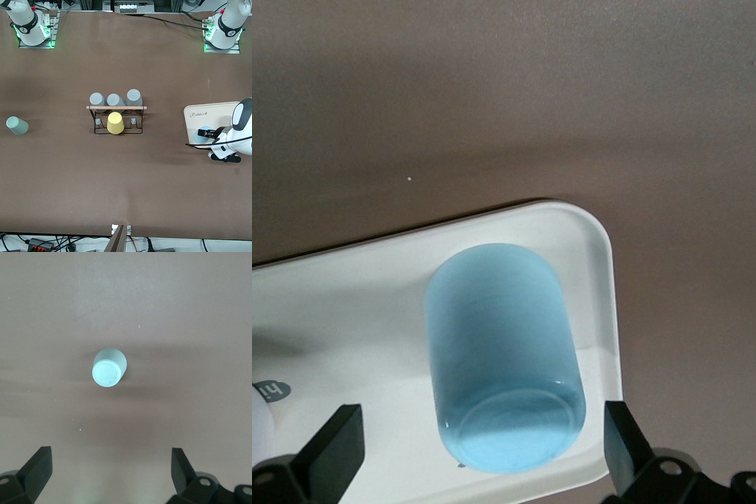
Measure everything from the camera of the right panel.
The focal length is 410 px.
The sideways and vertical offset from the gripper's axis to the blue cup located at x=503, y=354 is 7 mm right and 29 mm up.
